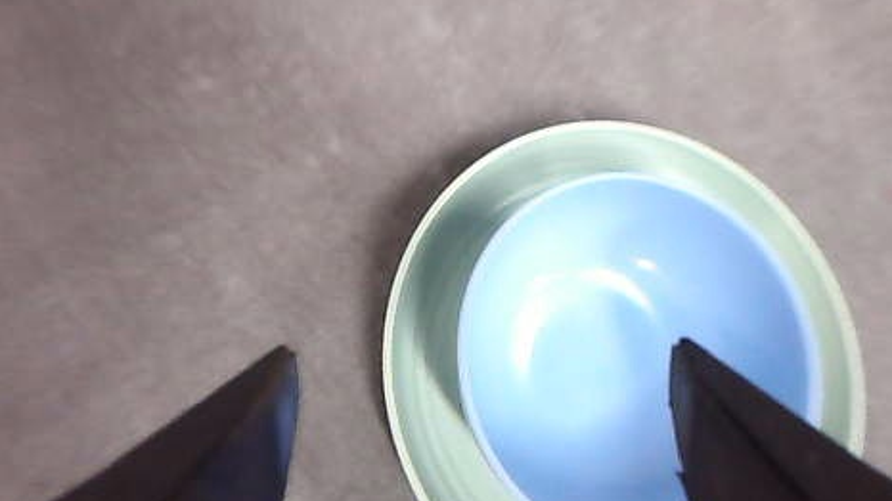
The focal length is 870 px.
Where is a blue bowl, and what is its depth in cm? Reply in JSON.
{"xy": [611, 268], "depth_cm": 37.3}
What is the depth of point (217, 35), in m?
0.363
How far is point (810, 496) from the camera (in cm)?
8.1
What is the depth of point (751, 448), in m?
0.091
